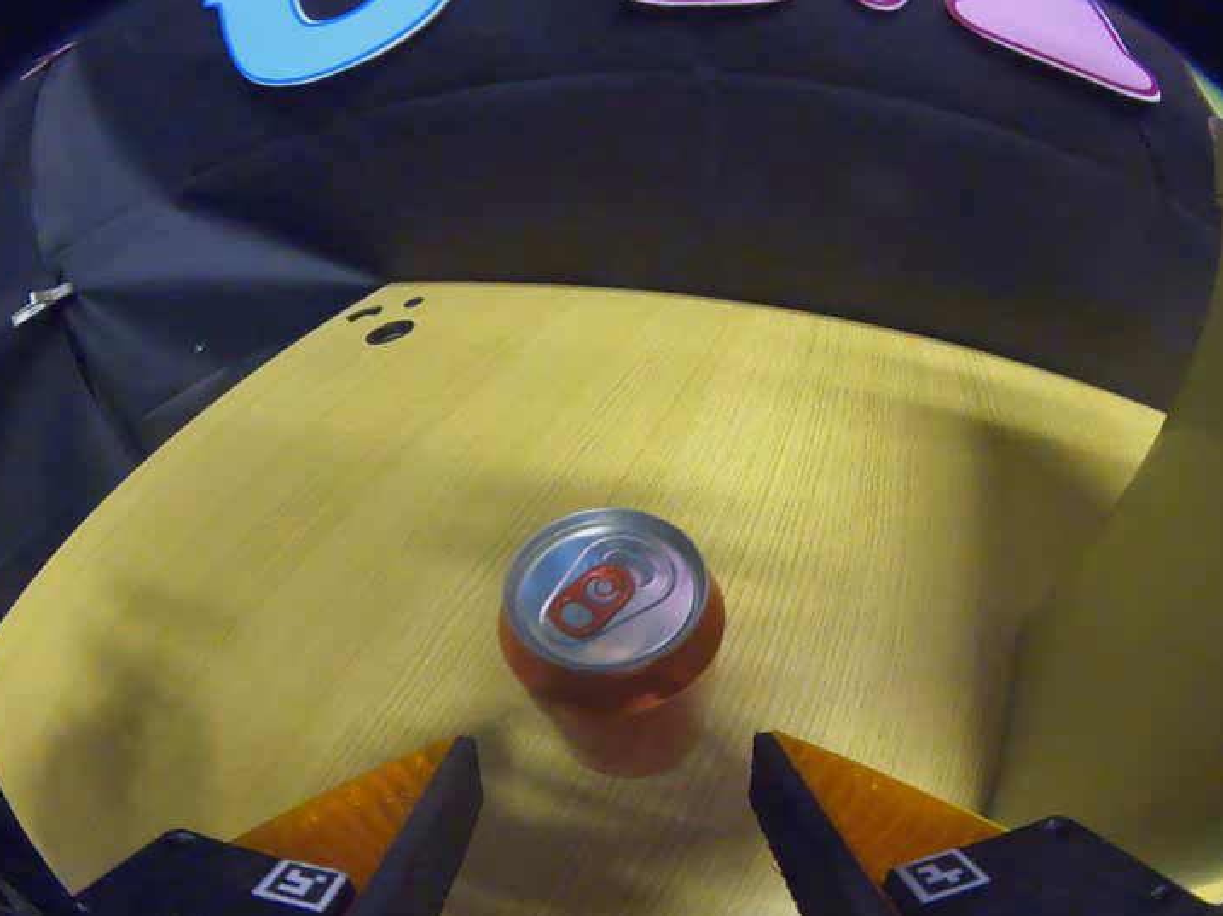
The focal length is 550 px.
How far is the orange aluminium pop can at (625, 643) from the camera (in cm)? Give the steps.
Actual span ≈ 5.3 cm
Edges: (501, 614), (710, 663)
Span in pixels = sqrt((710 - 501)^2 + (663 - 614)^2) = 215 px
Distance from the camera = focal length * actual span / span in pixels = 550 * 5.3 / 215 = 13.6 cm
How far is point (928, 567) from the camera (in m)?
0.25
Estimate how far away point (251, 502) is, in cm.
35.2
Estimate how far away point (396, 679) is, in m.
0.24
